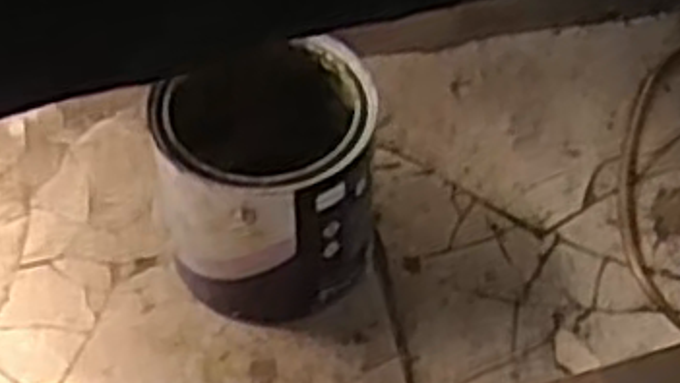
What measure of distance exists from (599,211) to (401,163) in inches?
6.17

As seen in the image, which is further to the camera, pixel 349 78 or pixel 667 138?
pixel 667 138

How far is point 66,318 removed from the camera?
0.851 m

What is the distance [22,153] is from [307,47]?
0.275 m

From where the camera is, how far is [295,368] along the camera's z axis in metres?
0.828

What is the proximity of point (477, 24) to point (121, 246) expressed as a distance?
0.365 m

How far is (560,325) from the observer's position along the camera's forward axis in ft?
2.775

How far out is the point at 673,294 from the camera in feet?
2.833

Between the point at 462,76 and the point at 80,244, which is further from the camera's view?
the point at 462,76

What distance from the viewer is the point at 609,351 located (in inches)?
32.69

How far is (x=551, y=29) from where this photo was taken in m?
1.016

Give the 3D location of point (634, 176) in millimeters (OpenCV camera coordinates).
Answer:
(227, -11, 917)

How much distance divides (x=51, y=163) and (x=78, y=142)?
29 mm

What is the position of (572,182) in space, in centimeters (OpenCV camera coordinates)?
(17.9, -0.7, 91.5)

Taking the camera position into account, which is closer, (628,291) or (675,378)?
(675,378)

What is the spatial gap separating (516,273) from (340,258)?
0.455ft

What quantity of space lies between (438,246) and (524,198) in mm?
79

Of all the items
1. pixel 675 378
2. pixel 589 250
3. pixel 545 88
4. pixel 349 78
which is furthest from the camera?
pixel 545 88

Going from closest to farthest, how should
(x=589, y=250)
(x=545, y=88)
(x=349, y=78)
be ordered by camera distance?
1. (x=349, y=78)
2. (x=589, y=250)
3. (x=545, y=88)

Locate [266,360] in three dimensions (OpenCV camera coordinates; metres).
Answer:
(-0.052, 0.119, 0.832)

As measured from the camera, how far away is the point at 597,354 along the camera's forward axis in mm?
824

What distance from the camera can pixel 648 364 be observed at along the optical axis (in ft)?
1.776

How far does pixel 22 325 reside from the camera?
0.850m
